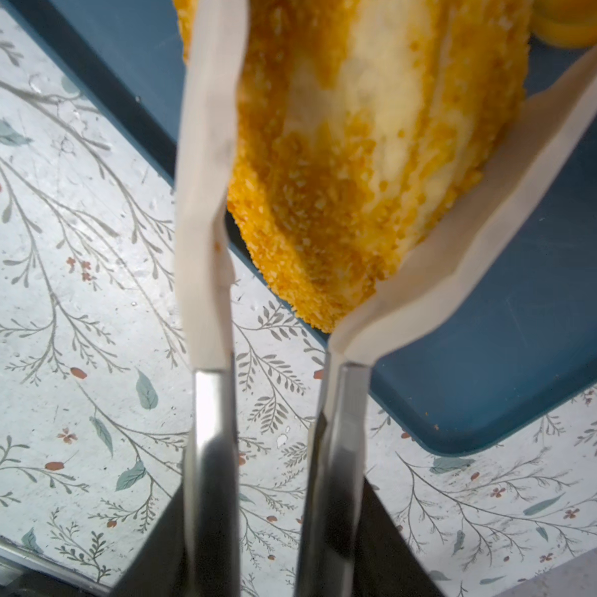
The large oval loaf seen at (349, 150): nearer than 4 cm to the end effector's fingertips?
No
What advance is still needed to bring the fingertips level with the teal tray seen at (554, 332)? (in centimeters)
9.6 cm
From the jaws, how far left or right is the teal tray seen at (554, 332)? (in centimeters)
15.9 cm to the right
